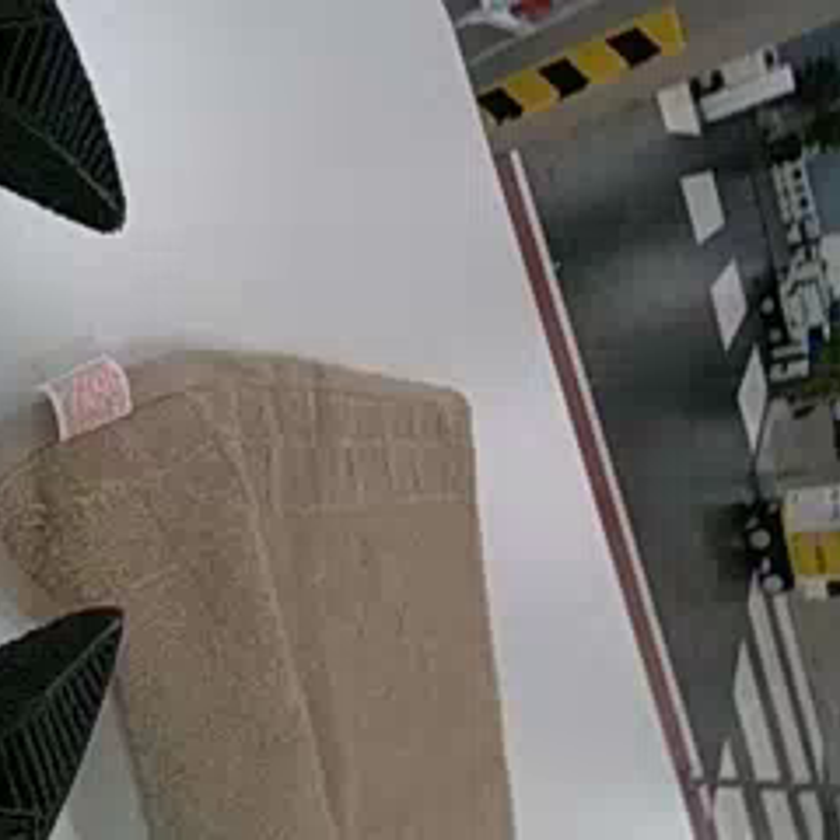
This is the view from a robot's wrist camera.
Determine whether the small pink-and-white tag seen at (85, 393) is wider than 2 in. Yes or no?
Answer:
no
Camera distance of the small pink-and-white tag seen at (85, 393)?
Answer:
26.9 cm
